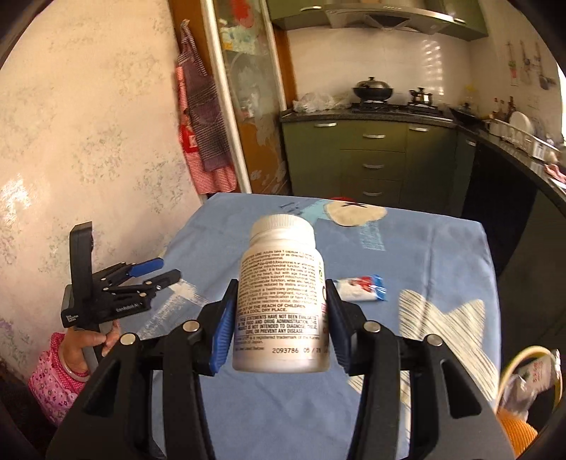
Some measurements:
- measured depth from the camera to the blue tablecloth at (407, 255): 12in.
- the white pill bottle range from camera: 4in.
